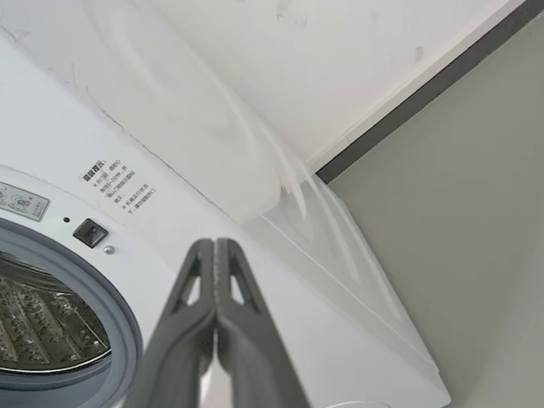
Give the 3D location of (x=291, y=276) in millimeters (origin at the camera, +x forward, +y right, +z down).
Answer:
(377, 17, 65)

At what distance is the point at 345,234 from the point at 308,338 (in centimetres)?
30.3

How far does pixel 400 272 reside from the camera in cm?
74.3

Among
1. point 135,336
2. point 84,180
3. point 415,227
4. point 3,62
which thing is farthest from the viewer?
point 415,227

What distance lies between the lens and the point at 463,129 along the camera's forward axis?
0.855 meters

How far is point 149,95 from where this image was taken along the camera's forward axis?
14.92 inches

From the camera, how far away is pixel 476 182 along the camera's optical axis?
0.752 metres

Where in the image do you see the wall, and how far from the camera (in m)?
(345, 22), 0.873 m

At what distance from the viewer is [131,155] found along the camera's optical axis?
0.956 feet

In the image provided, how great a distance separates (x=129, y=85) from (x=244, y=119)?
35.7 centimetres

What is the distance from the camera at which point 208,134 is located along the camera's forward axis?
45.1 cm

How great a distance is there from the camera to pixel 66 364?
1.862 feet

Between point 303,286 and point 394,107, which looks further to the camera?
point 394,107

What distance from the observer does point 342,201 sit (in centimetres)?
97.4

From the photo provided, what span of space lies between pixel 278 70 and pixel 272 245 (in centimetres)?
61.7

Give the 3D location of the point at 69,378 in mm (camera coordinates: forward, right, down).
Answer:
(541, -285, 246)

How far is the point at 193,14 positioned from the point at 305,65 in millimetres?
250

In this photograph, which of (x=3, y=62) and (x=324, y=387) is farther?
(x=324, y=387)
